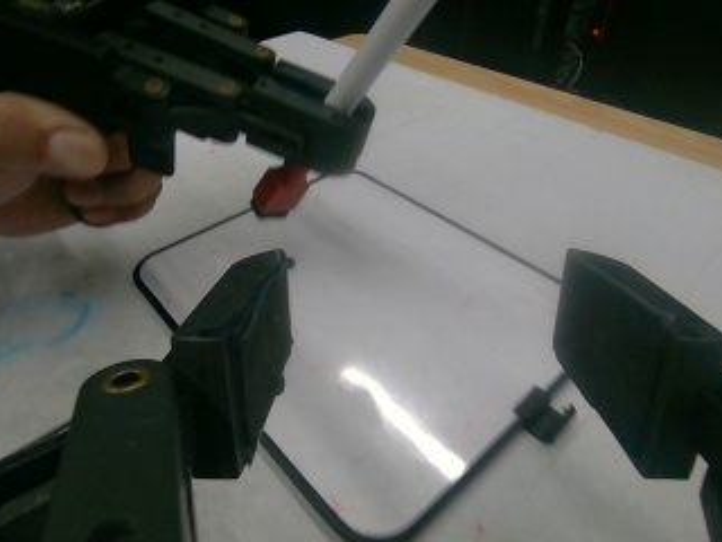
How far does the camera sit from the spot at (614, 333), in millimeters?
82 mm
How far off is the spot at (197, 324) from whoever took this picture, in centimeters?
7.2 cm
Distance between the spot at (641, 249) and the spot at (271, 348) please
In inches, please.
10.0 in
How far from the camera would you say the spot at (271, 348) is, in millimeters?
87 mm
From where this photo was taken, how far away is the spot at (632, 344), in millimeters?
77 mm
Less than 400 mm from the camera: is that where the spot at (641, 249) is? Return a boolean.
true
